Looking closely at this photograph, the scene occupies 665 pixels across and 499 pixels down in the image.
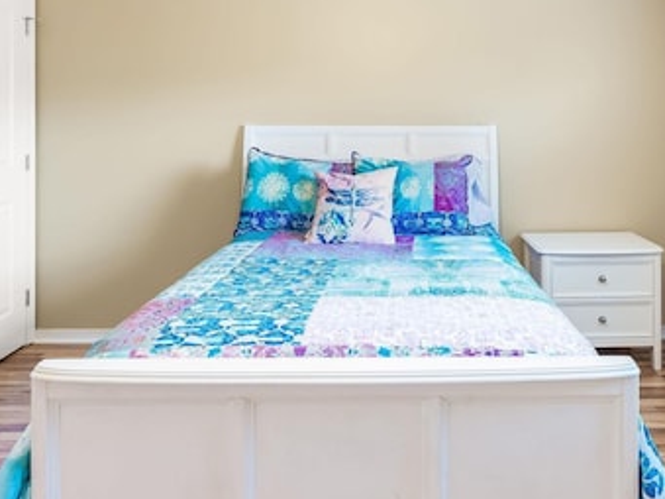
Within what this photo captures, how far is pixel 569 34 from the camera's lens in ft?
11.8

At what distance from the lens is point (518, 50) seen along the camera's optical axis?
365 cm

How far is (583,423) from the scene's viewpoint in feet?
5.25

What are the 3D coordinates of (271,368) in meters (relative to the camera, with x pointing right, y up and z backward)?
(-0.14, -0.27, -1.67)

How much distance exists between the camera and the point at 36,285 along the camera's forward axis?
4.03 m

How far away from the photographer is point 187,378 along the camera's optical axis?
166 centimetres

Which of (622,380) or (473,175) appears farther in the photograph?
(473,175)

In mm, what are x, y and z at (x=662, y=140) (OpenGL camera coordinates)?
(1865, 612, -3660)

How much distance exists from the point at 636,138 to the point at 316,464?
9.46 feet

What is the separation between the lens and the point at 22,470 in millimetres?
1735

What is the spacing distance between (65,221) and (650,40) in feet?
11.2

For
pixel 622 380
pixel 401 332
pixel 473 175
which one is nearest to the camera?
pixel 622 380

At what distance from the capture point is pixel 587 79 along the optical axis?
3632 mm

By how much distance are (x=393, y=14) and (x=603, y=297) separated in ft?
6.15

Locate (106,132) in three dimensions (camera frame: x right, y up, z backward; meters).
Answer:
(-1.23, 0.65, -3.89)

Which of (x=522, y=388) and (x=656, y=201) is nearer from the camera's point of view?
(x=522, y=388)

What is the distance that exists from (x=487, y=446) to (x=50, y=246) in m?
3.09

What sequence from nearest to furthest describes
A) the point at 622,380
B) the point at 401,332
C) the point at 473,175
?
the point at 622,380, the point at 401,332, the point at 473,175

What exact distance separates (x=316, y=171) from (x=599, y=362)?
2.08 m

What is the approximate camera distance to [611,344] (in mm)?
3334

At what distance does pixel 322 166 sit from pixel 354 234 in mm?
566

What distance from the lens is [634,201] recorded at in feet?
12.2

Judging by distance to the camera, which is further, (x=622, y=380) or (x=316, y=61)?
(x=316, y=61)
